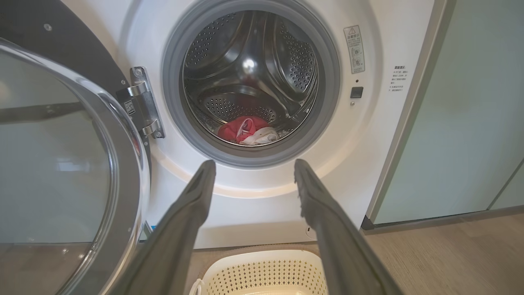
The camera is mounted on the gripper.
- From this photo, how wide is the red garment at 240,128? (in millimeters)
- It's about 52 mm across.
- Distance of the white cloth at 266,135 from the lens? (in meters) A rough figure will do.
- The depth is 0.48 m.
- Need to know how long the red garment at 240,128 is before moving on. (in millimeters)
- I'd say 104 mm.
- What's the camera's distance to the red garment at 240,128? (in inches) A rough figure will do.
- 19 in, roughly.
